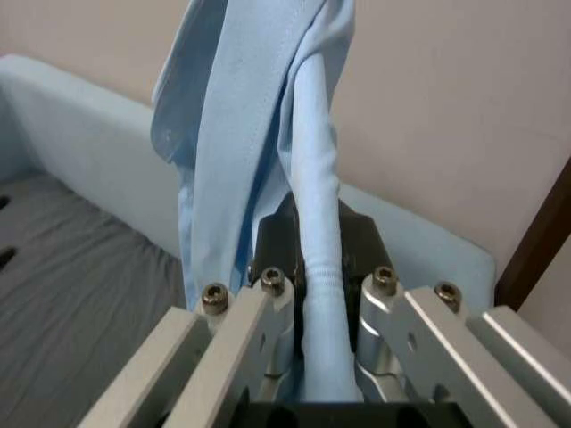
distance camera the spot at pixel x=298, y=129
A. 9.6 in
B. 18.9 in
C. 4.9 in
C.
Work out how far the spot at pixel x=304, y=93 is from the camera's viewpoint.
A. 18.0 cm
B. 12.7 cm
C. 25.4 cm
B.
